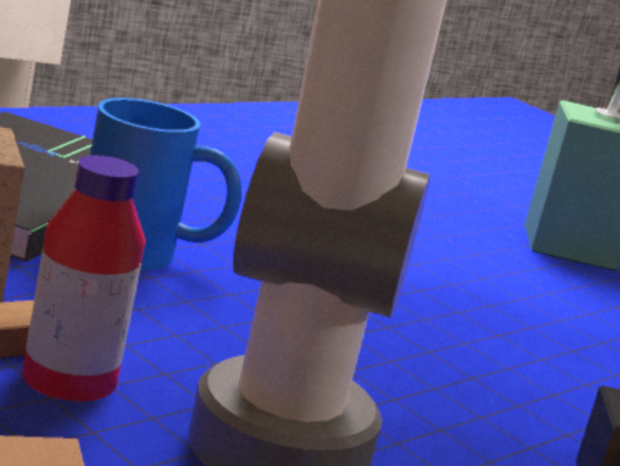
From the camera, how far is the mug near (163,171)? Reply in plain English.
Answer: The mug near (163,171) appears at a camera distance of 0.846 m.
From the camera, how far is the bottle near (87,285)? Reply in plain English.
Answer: The bottle near (87,285) appears at a camera distance of 0.666 m.
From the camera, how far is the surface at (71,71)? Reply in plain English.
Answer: The surface at (71,71) appears at a camera distance of 2.827 m.
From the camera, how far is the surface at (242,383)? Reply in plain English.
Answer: The surface at (242,383) appears at a camera distance of 0.659 m.
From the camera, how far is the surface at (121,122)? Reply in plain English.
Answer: The surface at (121,122) appears at a camera distance of 0.834 m.
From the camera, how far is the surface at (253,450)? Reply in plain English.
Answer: The surface at (253,450) appears at a camera distance of 0.630 m.
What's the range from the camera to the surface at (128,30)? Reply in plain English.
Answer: In this image, the depth of the surface at (128,30) is roughly 2.838 m.
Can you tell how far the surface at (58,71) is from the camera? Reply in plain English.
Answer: The estimated depth of the surface at (58,71) from the camera is 2.817 m.
